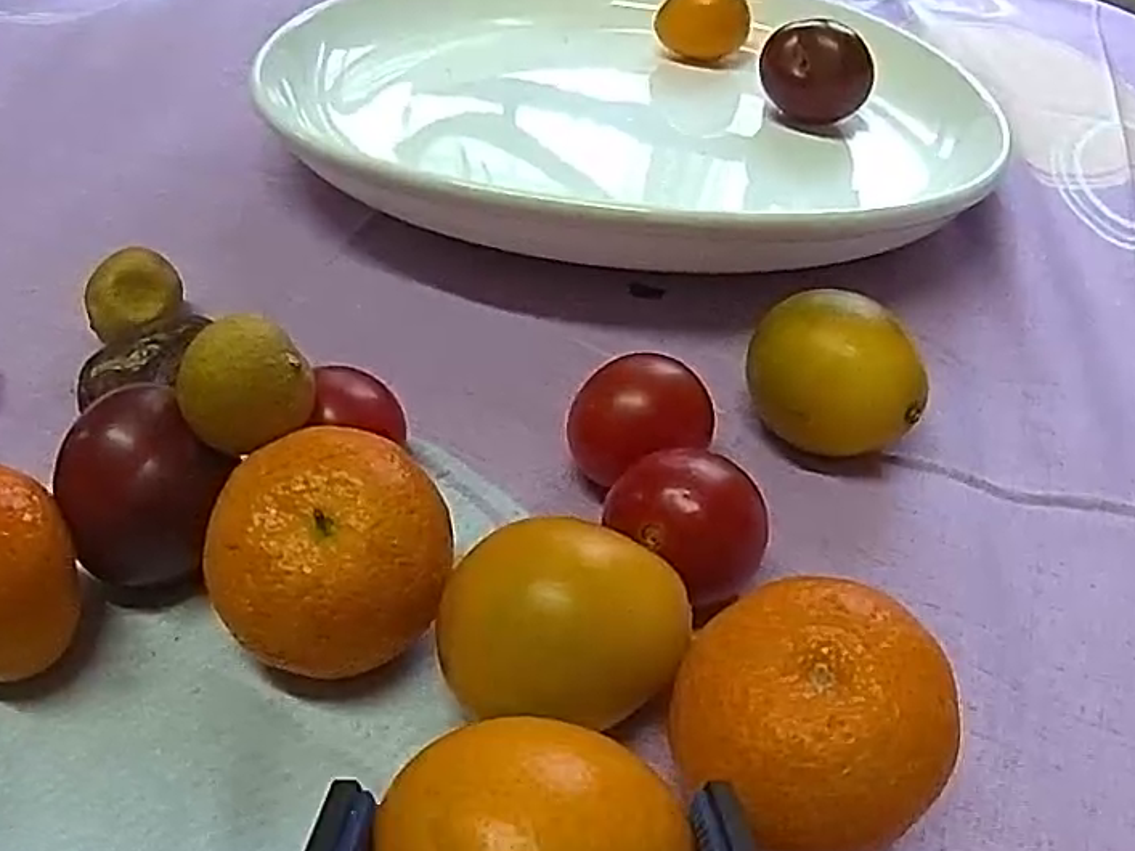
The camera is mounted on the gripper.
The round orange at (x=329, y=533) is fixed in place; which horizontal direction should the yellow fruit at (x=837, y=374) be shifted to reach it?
left

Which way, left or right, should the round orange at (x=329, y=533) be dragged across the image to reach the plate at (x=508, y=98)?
right

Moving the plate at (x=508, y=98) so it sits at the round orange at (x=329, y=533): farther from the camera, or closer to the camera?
closer

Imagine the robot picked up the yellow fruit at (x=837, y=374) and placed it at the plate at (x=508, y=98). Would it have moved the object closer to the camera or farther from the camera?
farther

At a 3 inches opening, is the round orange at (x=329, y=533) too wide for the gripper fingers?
no

